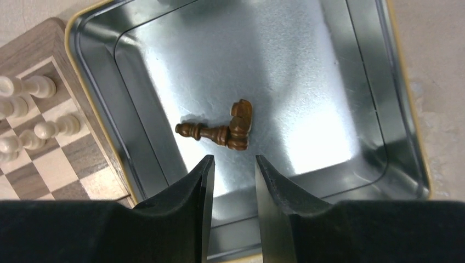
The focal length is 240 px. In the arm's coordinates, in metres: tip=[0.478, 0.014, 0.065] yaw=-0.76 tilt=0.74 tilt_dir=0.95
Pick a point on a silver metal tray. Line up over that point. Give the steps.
Silver metal tray: pixel (178, 57)
Spot straight below the gripper: (241, 147)
Offset right in the image ≈ -0.050 m
Offset up in the image ≈ 0.070 m
Image right, in the arm's axes = (cos(yaw), sin(yaw)) = (cos(-0.76), sin(-0.76)) = (0.725, -0.689)
Image up, in the arm's axes = (-sin(yaw), cos(yaw)) = (0.689, 0.725)
Move = offset right * image right + offset up * image up = -0.050 * (0.725, -0.689) + 0.070 * (0.689, 0.725) = (0.012, 0.085) m
Target = tip + move = (0.478, 0.014) + (0.012, 0.085) = (0.490, 0.099) m
Distance to move = sqrt(0.012^2 + 0.085^2) = 0.086 m
Lined up to begin with (within 0.02 m)? 0.086 >= 0.02, so no
